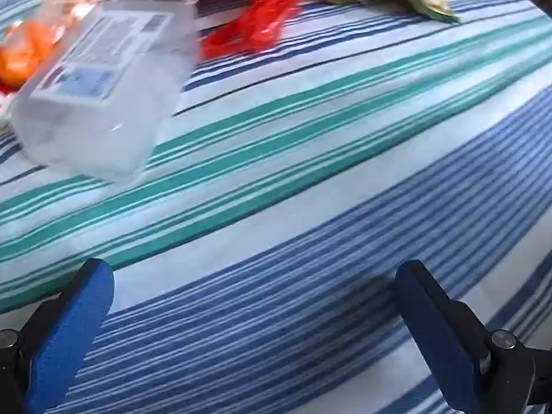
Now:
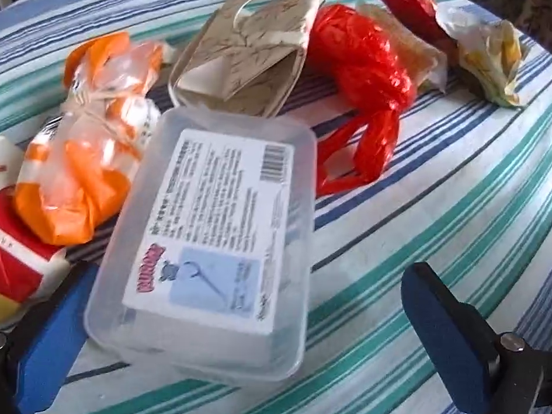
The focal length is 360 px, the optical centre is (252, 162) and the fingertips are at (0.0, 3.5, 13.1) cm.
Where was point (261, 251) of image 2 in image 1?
[121, 65]
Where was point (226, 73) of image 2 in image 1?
out of view
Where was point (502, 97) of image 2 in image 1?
[425, 6]
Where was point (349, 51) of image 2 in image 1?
out of view
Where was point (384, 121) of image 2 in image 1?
[266, 5]
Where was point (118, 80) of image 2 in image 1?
out of view
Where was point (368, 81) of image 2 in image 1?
out of view
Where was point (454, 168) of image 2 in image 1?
[350, 54]
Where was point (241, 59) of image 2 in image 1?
out of view
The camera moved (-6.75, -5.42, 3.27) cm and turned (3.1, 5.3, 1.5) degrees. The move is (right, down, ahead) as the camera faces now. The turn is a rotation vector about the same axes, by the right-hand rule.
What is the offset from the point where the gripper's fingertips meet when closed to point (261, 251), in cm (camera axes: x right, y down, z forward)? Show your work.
Same point in image 1: (121, 65)
Lens distortion: large, but it has little effect on this depth
Corrected for the turn = (121, 65) rotated by (-3.1, -5.3, -1.5) degrees = (82, 86)
Disparity in x = 82 - 261 = -179 px
Pixels from centre = 82 - 252 = -170 px
Depth = (focal length * move right - pixels from centre * move ahead) / disparity = (360 * (-6.75) - (-170) * 3.27) / (-179) = (-2430 - (-555.9)) / (-179) = -1874.1 / (-179) = 10.5 cm
Right of the camera = (x - centre x) * depth / focal length = (261 - 252) * 10.5 / 360 = 0.3 cm
Down from the camera = (y - centre y) * depth / focal length = (251 - 162) * 10.5 / 360 = 2.6 cm
Offset = (right, down, depth) - fingertips = (0.3, 2.6, 10.5) - (0.0, 3.5, 13.1) = (0.3, -0.9, -2.6) cm
Between the fingers? maybe
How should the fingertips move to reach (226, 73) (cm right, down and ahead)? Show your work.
Same point in image 1: out of view, so can't triangulate
Estimated depth: about 15.2 cm
Right of the camera = (x - centre x) * depth / focal length = (226 - 252) * 15.2 / 360 = -1.1 cm
Down from the camera = (y - centre y) * depth / focal length = (73 - 162) * 15.2 / 360 = -3.8 cm
Offset = (right, down, depth) - fingertips = (-1.1, -3.8, 15.2) - (0.0, 3.5, 13.1) = (-1.1, -7.3, 2.1) cm
Between the fingers? no
